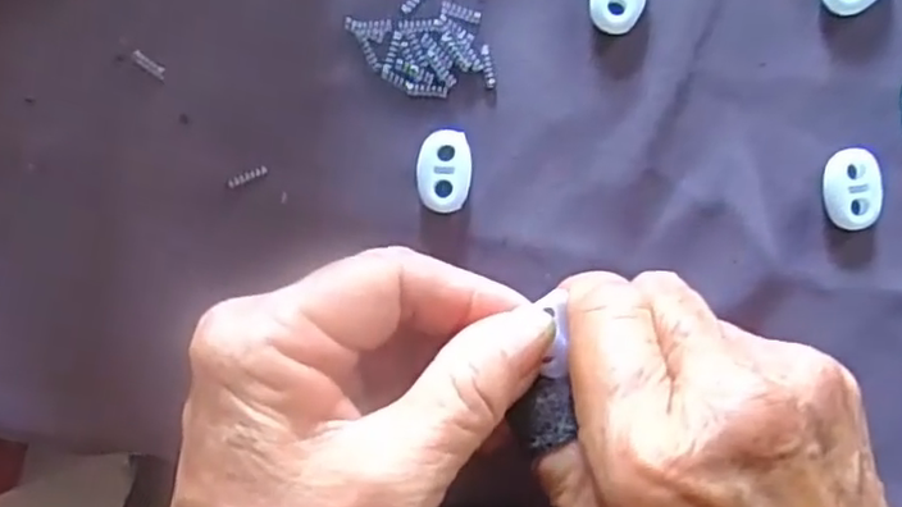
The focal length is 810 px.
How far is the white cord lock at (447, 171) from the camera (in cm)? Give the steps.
Edge pixels: (445, 128), (445, 214)
Actual span: about 2.5 cm
Apparent span = 214 - 128 = 86 px
Depth = focal length * actual span / apparent span = 810 * 2.5 / 86 = 23.5 cm
